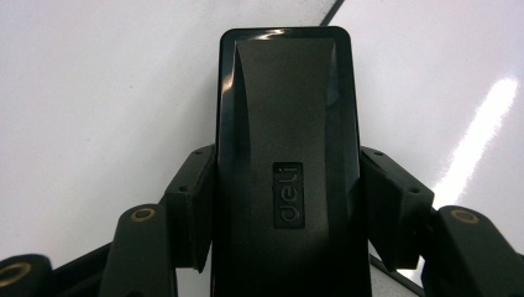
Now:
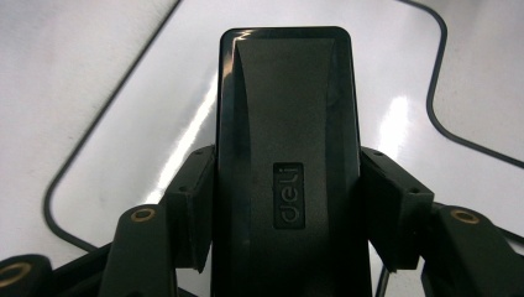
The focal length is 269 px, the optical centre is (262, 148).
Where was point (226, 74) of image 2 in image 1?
moved
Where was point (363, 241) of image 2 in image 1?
on the gripper
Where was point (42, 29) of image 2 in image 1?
out of view
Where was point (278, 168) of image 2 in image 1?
moved
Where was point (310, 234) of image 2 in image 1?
moved
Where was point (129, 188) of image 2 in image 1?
hidden
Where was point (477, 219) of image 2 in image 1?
on the gripper
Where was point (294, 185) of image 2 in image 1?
moved
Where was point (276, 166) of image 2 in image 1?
moved
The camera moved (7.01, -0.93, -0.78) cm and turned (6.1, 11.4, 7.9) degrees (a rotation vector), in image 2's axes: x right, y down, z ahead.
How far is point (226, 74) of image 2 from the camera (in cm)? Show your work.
Same point in image 1: it moved, so can't triangulate
Depth ≈ 8.8 cm
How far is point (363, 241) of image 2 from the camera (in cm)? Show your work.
Same point in image 1: it moves with the camera, so can't triangulate
Depth ≈ 7.2 cm
